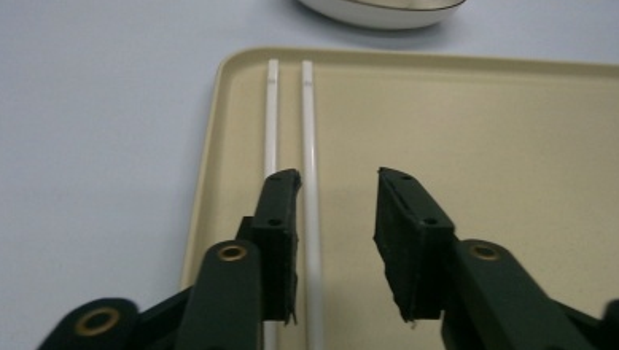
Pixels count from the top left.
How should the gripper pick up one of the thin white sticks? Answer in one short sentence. Close the jaws gently across the stick's narrow width near its middle.
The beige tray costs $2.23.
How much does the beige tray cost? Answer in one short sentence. The beige tray costs $2.23.
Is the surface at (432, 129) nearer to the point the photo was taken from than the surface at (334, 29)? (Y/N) Y
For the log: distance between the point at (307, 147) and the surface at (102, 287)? 109 mm
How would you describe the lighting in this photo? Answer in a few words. Soft and fairly even
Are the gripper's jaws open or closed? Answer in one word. Open
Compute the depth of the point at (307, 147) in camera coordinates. 181 mm
